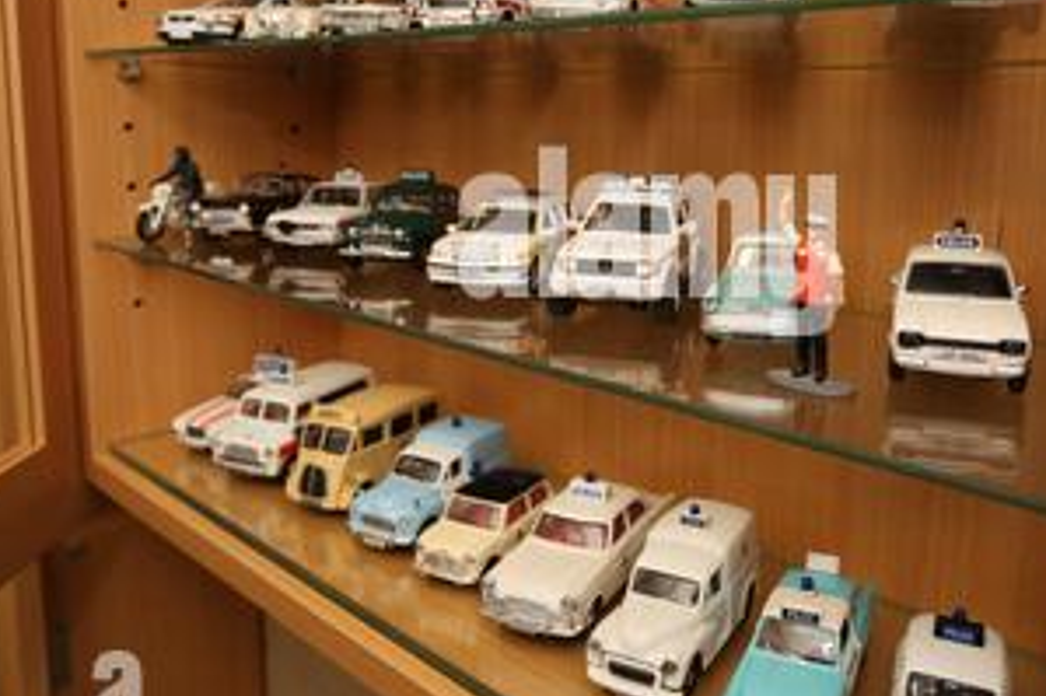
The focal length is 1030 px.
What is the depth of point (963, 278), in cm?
26.8
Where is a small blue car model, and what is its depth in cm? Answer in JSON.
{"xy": [799, 669], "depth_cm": 25.9}
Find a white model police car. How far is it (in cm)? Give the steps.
Position in the image: (680, 603)
Opposite edges: (620, 694), (739, 508)
Size in pixels = sqrt((739 - 620)^2 + (694 - 508)^2) = 221 px
True size ≈ 6.1 cm
Depth = focal length * true size / size in pixels = 1030 * 6.1 / 221 = 28.4 cm
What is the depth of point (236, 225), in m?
0.407
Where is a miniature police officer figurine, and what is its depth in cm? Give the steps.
Position in the image: (816, 299)
Opposite edges: (813, 379), (820, 215)
Size in pixels = sqrt((820 - 813)^2 + (379 - 215)^2) = 164 px
True size ≈ 4.4 cm
Depth = focal length * true size / size in pixels = 1030 * 4.4 / 164 = 27.6 cm
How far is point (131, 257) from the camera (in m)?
0.423
